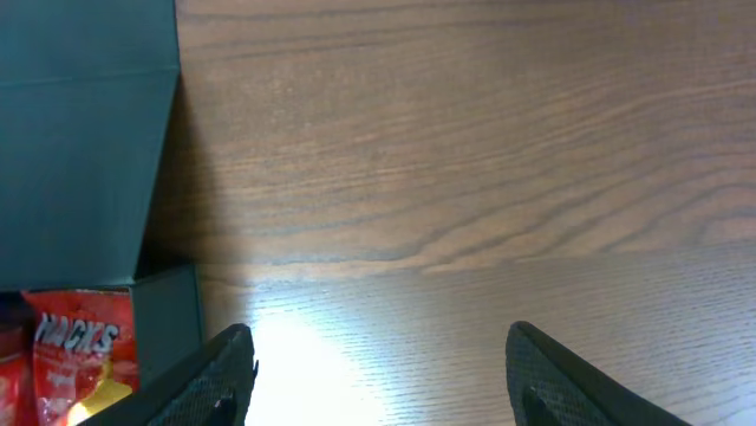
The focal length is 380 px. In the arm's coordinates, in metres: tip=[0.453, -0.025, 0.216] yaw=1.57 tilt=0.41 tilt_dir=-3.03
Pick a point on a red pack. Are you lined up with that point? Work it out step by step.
Red pack: pixel (85, 344)
Going straight down, the gripper lands at: (389, 248)
Offset right in the picture ≈ -0.216 m
Offset up in the picture ≈ -0.065 m
Picture right, in the arm's axes = (cos(yaw), sin(yaw)) = (cos(1.57), sin(1.57)) = (0.001, 1.000)
Picture up, in the arm's axes = (-sin(yaw), cos(yaw)) = (-1.000, 0.001)
Move = offset right · picture right + offset up · picture up = -0.216 · (0.001, 1.000) + (-0.065) · (-1.000, 0.001) = (0.065, -0.216) m
Target = tip + move = (0.453, -0.025) + (0.065, -0.216) = (0.518, -0.241) m
Length of the move = √(0.065² + (-0.216)²) = 0.226 m
Lined up (within 0.02 m)? 0.226 ≥ 0.02, so no
